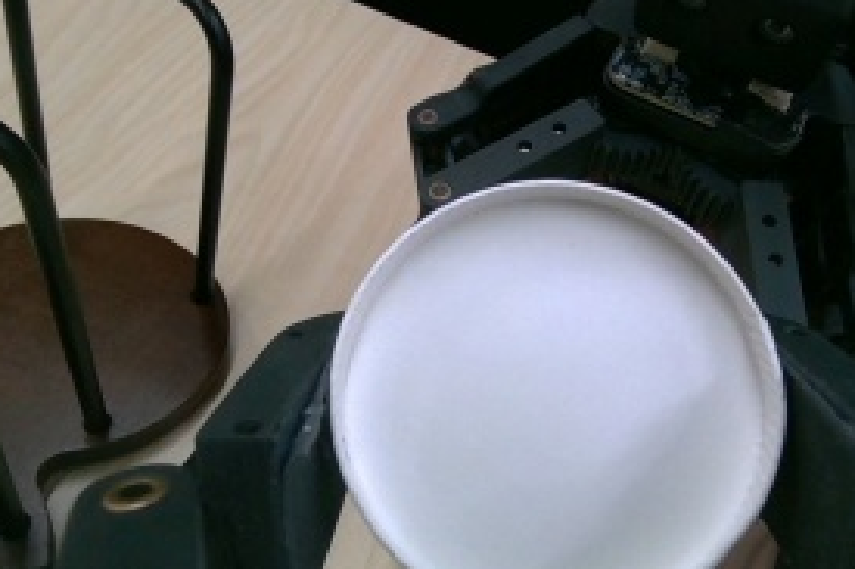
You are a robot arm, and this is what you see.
Input: Is the white paper cup at 554,374 small enough across to fit a 1 inch opening? Yes or no?
Output: No
Input: What is the distance between the camera and the white paper cup at 554,374? Tell me briefly.
Output: It's about 3.3 inches away.
